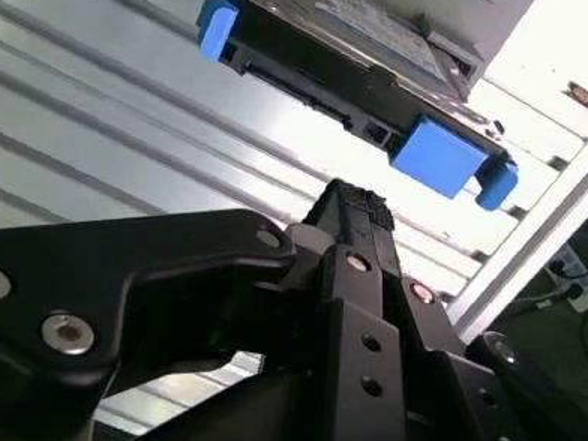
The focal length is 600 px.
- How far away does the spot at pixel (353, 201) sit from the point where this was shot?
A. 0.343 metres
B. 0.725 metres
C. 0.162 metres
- C
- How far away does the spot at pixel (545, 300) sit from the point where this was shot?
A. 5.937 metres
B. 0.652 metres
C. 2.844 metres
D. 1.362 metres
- D
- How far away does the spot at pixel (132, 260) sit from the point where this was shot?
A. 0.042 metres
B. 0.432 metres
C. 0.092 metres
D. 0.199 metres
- C
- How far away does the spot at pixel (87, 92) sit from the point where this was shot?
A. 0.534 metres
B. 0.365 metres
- B
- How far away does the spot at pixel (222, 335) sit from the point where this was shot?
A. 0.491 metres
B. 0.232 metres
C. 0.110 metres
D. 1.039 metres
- C
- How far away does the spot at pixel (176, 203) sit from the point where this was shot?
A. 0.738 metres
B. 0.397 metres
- B
